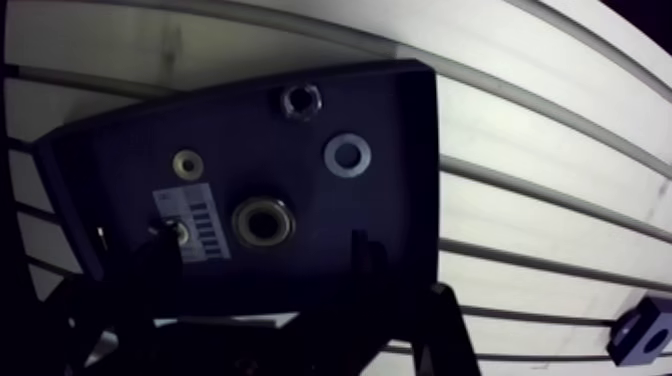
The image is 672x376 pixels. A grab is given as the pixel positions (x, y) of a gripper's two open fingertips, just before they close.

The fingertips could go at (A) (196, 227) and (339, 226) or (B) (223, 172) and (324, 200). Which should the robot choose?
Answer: A

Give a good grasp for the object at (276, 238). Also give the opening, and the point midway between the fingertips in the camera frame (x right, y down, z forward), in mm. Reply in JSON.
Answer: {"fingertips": [[217, 204], [313, 230]], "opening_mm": 54, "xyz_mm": [-36, 10, 205]}

